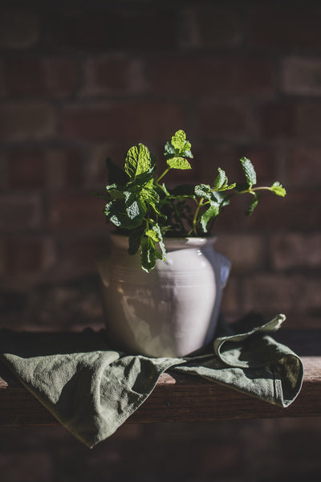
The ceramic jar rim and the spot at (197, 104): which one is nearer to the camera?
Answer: The ceramic jar rim.
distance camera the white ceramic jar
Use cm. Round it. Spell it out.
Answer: Eighty-one centimetres.
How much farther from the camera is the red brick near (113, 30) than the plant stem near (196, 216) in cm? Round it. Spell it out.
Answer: Thirty-five centimetres.
